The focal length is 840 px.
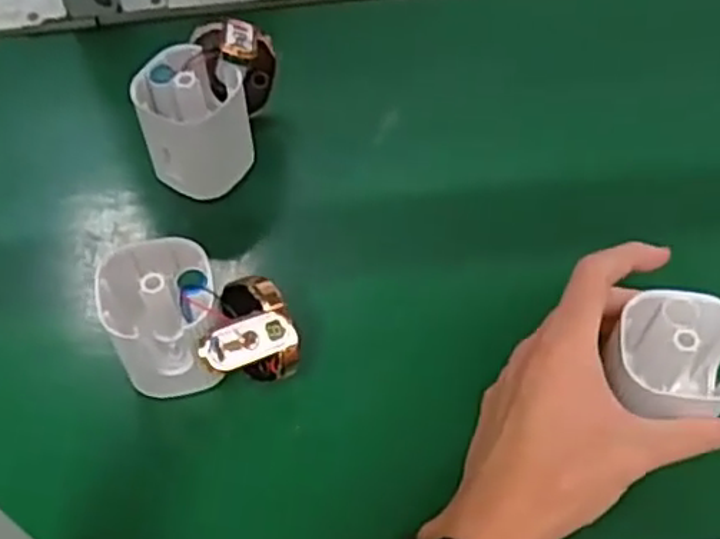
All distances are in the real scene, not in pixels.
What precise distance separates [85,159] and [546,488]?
0.46 m

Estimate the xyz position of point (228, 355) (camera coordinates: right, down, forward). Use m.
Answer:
(-0.060, 0.040, 0.379)

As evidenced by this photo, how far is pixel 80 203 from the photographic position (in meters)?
0.66

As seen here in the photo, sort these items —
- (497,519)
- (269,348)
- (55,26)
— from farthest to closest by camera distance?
(55,26)
(269,348)
(497,519)

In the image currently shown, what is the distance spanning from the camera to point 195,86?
0.47m

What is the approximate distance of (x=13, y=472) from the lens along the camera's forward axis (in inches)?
19.19

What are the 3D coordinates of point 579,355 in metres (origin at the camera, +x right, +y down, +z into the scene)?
(0.094, 0.038, 0.366)

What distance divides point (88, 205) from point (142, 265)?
26.6cm

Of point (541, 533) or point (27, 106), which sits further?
point (27, 106)

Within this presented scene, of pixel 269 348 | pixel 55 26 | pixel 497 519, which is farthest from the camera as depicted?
pixel 55 26

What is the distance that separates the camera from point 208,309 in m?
0.39

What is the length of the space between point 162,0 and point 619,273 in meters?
0.38

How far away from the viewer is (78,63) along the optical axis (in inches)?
24.19

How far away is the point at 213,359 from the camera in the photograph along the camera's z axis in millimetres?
376

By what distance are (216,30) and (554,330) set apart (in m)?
0.27

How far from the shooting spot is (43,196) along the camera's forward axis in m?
0.66

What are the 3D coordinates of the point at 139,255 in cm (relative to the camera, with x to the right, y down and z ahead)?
(-11.1, -0.6, 42.2)

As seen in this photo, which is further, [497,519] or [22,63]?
[22,63]

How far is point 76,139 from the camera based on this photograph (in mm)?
643

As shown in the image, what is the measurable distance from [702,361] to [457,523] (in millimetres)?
143

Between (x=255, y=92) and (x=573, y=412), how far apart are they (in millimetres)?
280

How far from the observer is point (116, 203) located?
66.8 centimetres
